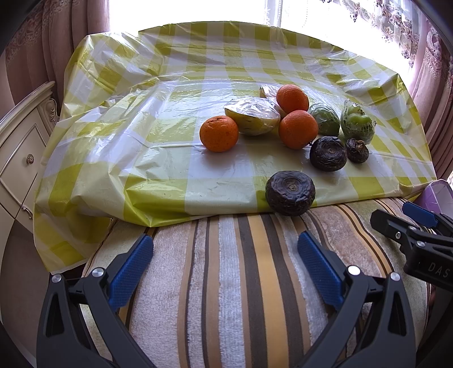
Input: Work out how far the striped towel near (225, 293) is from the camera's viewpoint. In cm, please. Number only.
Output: 8.4
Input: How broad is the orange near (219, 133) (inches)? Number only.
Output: 1.4
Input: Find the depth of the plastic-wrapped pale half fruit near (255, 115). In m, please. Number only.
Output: 0.162
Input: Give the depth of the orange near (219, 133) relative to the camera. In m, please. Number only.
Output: 0.153
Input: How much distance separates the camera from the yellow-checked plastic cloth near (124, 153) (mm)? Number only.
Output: 146
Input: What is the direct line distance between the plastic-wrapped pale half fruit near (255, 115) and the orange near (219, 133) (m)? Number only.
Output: 0.042
